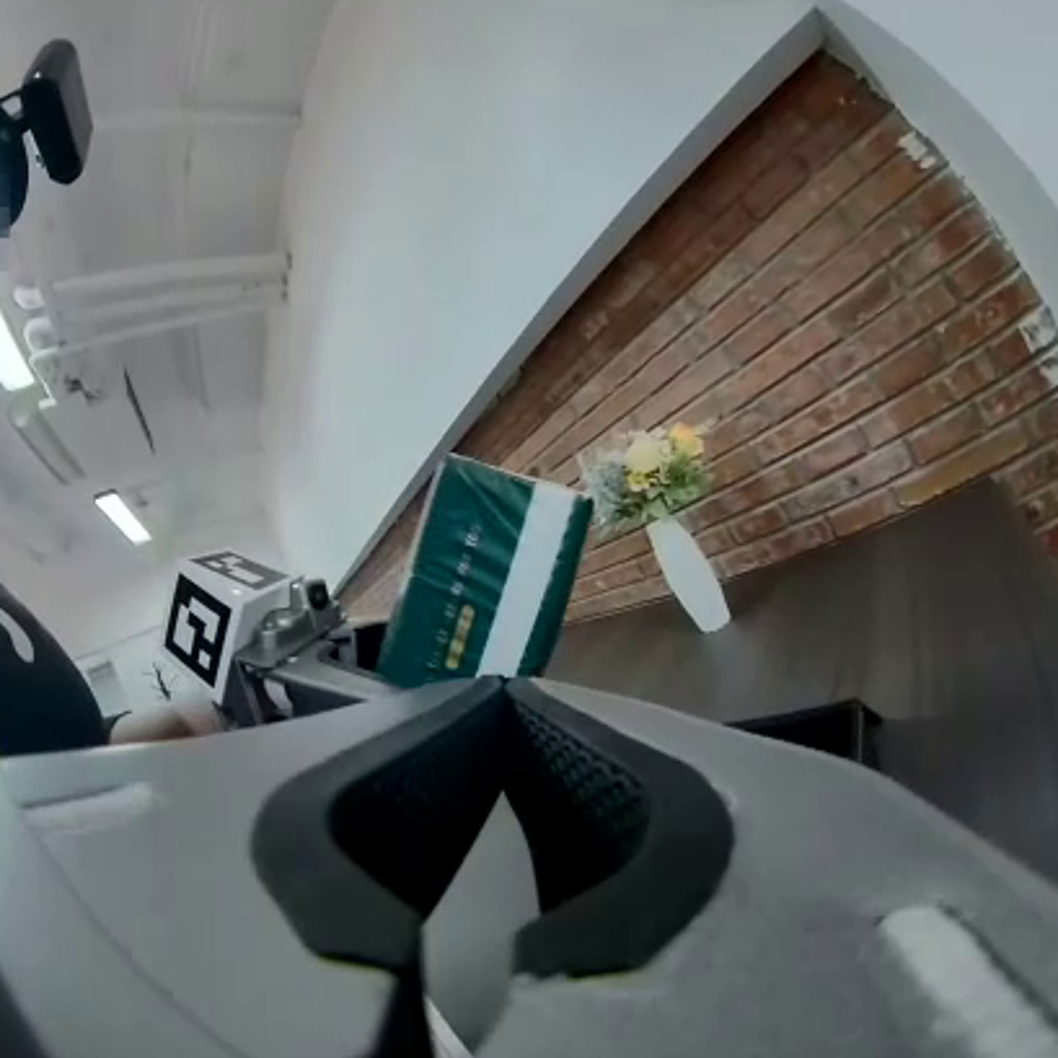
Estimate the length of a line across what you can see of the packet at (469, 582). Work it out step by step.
Physical size ~ 6.9 cm
Edges: (410, 565), (564, 611)
Size in the image = sqrt((564 - 410)**2 + (611 - 565)**2) = 161 px
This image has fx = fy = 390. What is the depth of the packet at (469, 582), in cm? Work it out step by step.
Depth = focal length * physical size / size in the image = 390 * 6.9 / 161 = 16.7 cm
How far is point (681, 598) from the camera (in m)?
0.612
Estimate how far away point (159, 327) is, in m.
1.441
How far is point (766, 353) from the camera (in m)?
0.568
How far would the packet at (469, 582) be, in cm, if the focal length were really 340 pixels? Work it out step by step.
Depth = focal length * physical size / size in the image = 340 * 6.9 / 161 = 14.6 cm
